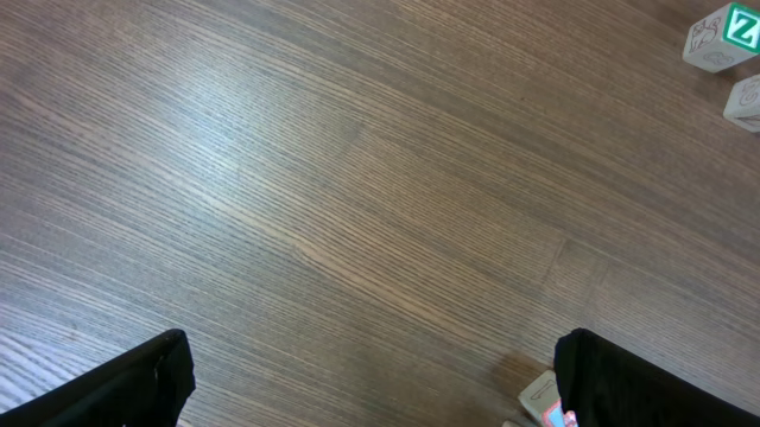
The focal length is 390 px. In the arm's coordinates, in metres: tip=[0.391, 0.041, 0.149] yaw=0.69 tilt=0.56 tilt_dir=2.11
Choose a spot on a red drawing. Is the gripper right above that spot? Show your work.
Red drawing: at (705, 31)
Going straight down, the gripper lands at: (354, 288)
Error right in the picture ≈ 0.249 m
Error up in the picture ≈ 0.186 m
Picture right, in the arm's axes = (cos(yaw), sin(yaw)) = (cos(0.69), sin(0.69)) = (0.771, 0.637)
Picture up, in the arm's axes = (-sin(yaw), cos(yaw)) = (-0.637, 0.771)
Move = error right * picture right + error up * picture up = 0.249 * (0.771, 0.637) + 0.186 * (-0.637, 0.771) = (0.073, 0.302) m
New position = tip + move = (0.391, 0.041) + (0.073, 0.302) = (0.464, 0.343) m
Length of the move = sqrt(0.073^2 + 0.302^2) = 0.311 m
Lined up (within 0.02 m)? 0.311 >= 0.02, so no
